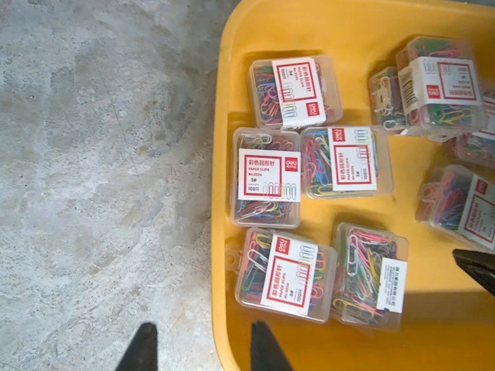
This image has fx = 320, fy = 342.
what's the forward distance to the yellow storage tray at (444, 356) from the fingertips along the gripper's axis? 3.4 in.
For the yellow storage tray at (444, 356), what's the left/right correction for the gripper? Right by 7.1 in.
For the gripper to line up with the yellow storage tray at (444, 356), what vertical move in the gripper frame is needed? Down by 5.7 in.
